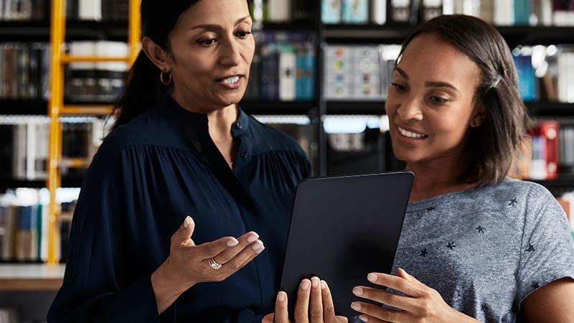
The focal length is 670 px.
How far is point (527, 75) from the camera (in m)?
3.38
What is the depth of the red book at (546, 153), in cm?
339.3
